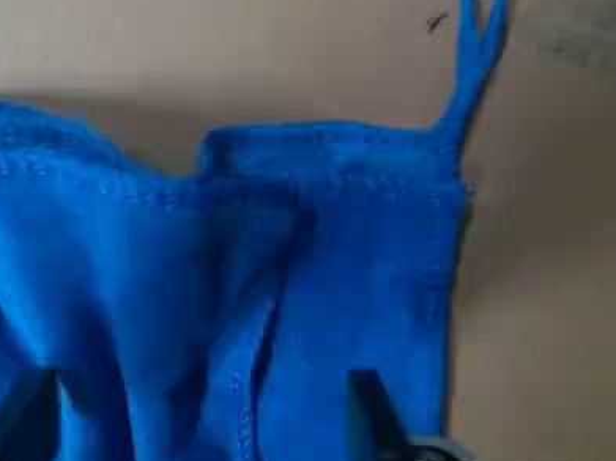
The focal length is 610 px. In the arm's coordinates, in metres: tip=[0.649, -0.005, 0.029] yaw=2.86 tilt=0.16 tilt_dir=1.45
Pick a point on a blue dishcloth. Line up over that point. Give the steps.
Blue dishcloth: at (191, 309)
Going straight down, the gripper lands at: (207, 370)
Offset right in the picture ~ -0.003 m
Offset up in the picture ~ 0.022 m
Picture right, in the arm's axes = (cos(yaw), sin(yaw)) = (cos(2.86), sin(2.86)) = (-0.961, 0.278)
Picture up, in the arm's axes = (-sin(yaw), cos(yaw)) = (-0.278, -0.961)
Move = offset right * picture right + offset up * picture up = -0.003 * (-0.961, 0.278) + 0.022 * (-0.278, -0.961) = (-0.003, -0.022) m
Target = tip + move = (0.649, -0.005) + (-0.003, -0.022) = (0.646, -0.027) m
Length of the move = sqrt((-0.003)**2 + (-0.022)**2) = 0.022 m
Lined up before moving (within 0.02 m)? 0.022 >= 0.02, so no
